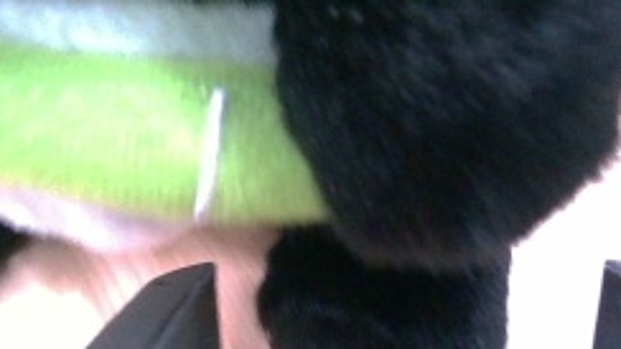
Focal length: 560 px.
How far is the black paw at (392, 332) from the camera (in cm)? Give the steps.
Physical size ≈ 5.2 cm
Endpoints: (261, 314), (505, 348)
Apparent size = √((505 - 261)² + (348 - 314)²) = 246 px
Distance from the camera = focal length × physical size / apparent size = 560 × 5.2 / 246 = 11.8 cm
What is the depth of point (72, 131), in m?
0.08
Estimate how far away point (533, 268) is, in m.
0.14
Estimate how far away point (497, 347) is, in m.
0.12
